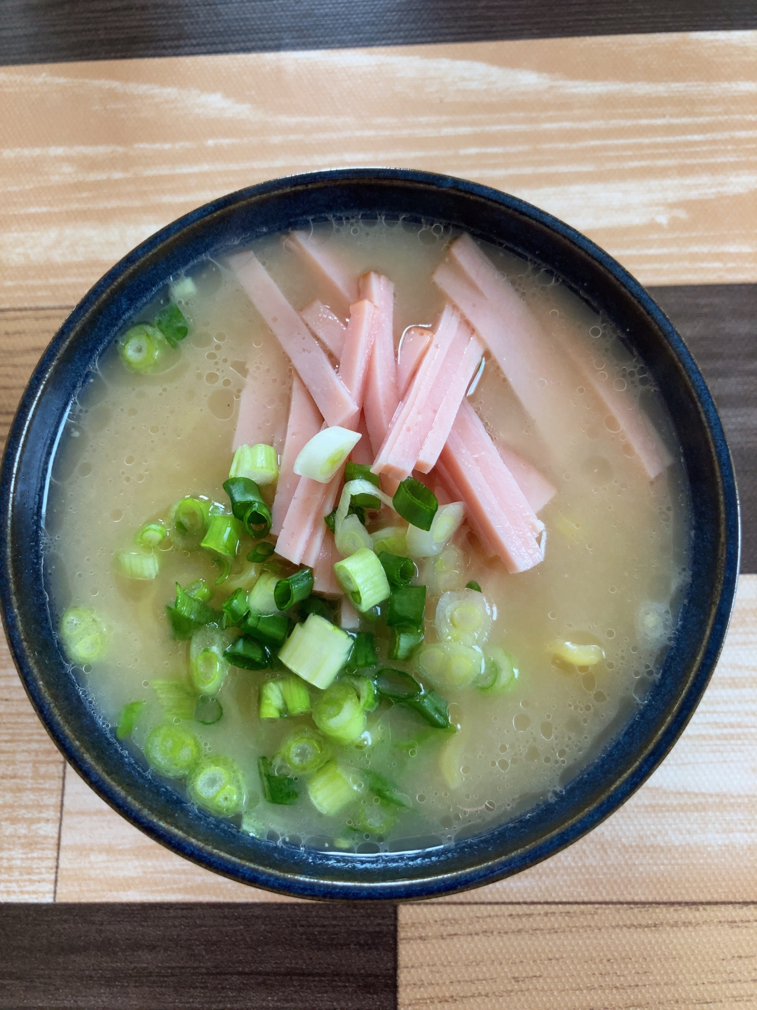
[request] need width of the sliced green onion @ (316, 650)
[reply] 0.6 inches
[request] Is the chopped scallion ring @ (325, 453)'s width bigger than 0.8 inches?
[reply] no
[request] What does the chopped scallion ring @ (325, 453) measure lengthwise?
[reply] 0.7 inches
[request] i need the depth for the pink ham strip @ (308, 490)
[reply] 10.6 inches
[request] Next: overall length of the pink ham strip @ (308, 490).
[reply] 2.7 inches
